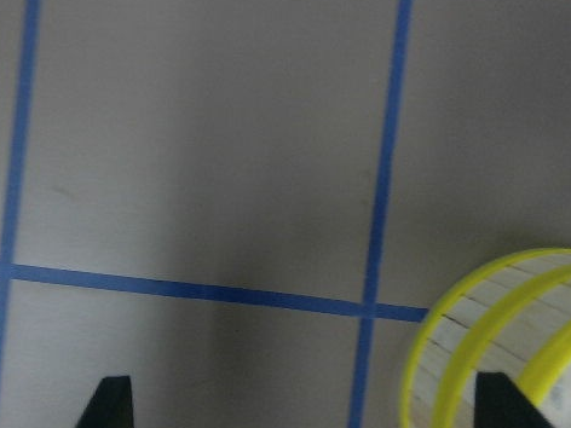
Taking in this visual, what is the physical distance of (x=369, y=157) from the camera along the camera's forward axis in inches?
15.20

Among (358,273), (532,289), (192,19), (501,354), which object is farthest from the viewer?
(358,273)

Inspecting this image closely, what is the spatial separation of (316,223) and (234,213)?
0.186 feet

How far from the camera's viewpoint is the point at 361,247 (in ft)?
1.276

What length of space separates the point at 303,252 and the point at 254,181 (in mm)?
58

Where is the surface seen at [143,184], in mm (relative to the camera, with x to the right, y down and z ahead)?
(-95, -20, 369)

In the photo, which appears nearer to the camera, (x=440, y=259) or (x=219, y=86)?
(x=219, y=86)

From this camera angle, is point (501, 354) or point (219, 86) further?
point (219, 86)

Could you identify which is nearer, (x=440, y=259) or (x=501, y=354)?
(x=501, y=354)

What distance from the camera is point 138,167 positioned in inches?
14.46

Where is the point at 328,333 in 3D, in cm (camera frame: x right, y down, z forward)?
(2.9, 8.1, 39.0)

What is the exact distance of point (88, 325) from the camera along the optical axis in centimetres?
37.0

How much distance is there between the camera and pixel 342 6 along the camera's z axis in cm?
37.7

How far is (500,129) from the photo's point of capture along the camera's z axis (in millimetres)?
396

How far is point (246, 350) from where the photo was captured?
384mm

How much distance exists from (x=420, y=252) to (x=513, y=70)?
14.3 centimetres

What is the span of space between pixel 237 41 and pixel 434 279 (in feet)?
0.696

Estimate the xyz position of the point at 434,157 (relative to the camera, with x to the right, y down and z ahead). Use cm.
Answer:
(10.3, -3.9, 39.1)

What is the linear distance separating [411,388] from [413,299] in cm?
5.8

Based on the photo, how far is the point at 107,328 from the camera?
14.63 inches

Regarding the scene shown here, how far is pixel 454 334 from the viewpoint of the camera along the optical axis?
0.354m

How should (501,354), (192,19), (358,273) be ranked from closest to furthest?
(501,354), (192,19), (358,273)

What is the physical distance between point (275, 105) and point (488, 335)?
193 mm
